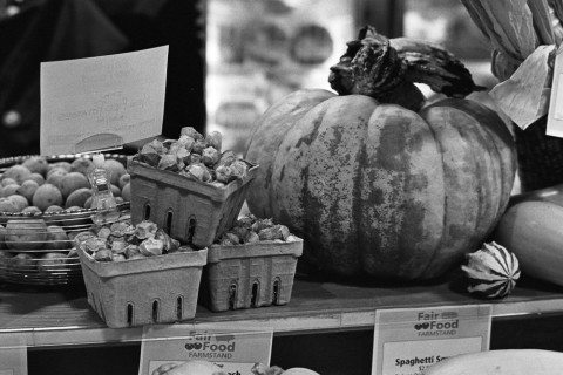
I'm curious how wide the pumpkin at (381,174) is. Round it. 27 cm
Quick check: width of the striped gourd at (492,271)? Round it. 5 cm
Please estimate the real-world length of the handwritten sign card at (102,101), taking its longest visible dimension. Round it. 13 cm
